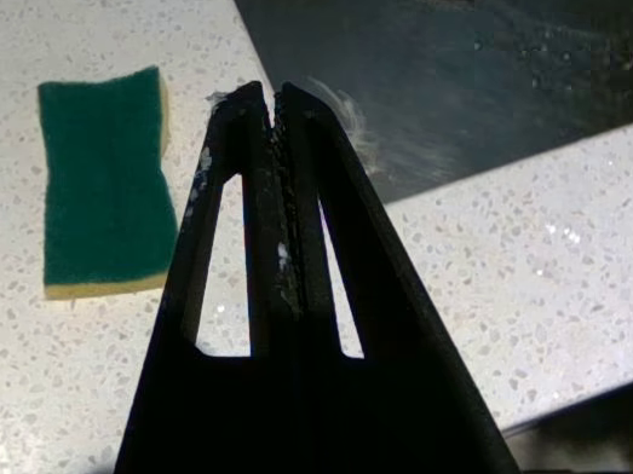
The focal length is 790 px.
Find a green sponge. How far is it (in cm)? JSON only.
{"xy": [109, 220], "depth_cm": 32.9}
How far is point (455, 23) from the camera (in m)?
0.666
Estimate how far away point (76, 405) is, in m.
0.303
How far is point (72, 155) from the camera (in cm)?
34.8
